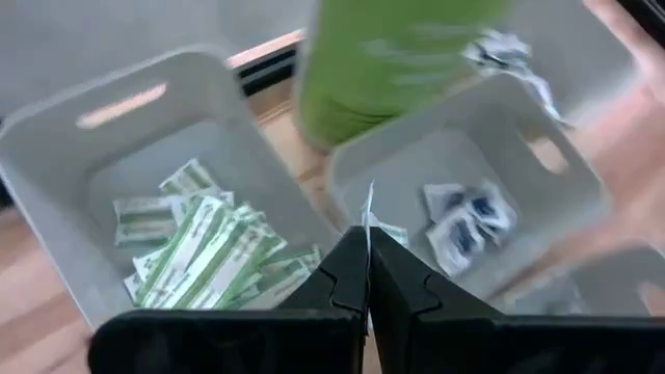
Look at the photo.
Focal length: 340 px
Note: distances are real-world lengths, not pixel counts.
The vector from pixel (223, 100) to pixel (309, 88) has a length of 6.4 centimeters.
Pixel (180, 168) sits 26.6 centimeters from the camera.
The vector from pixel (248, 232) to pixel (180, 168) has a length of 8.3 centimeters.
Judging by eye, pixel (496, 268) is 29.0 centimeters from the camera.
